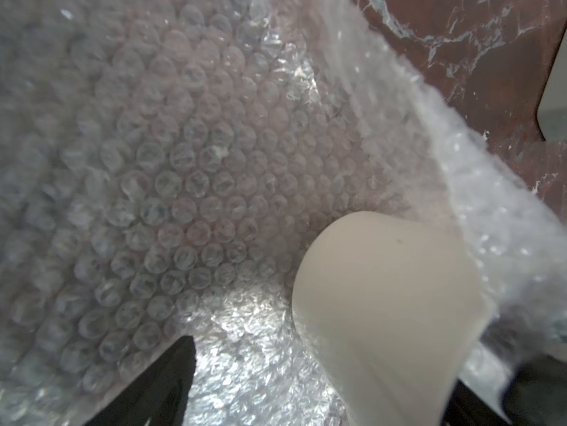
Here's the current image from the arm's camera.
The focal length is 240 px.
Q1. in gripper-cam coordinates, is the bubble wrap at x=175, y=134 an up move or a down move?
A1. Up

Q2. Compute the lateral displacement of the bubble wrap at x=175, y=134 from the center of the fingertips.
A2. 4.6 cm left

Q3. From the camera, how far is the bubble wrap at x=175, y=134?
A3. 9.1 cm

